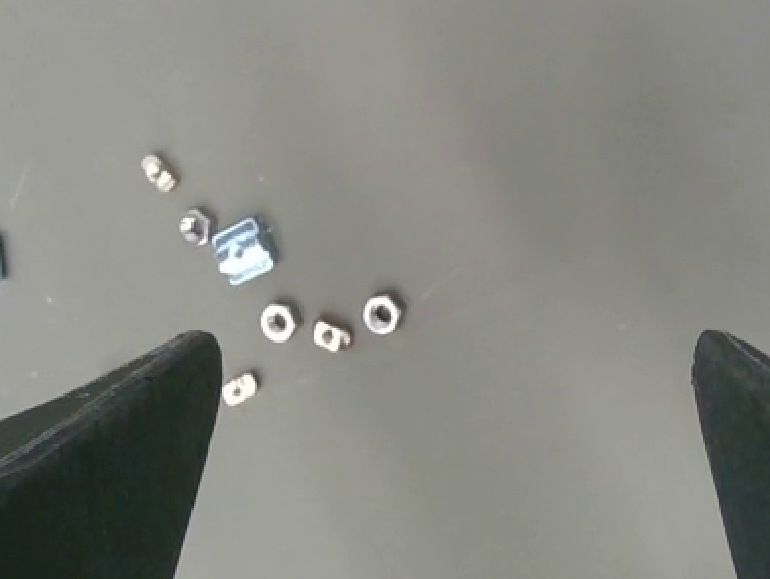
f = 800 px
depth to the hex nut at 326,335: 11 in
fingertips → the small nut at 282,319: 6 in
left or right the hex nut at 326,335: Left
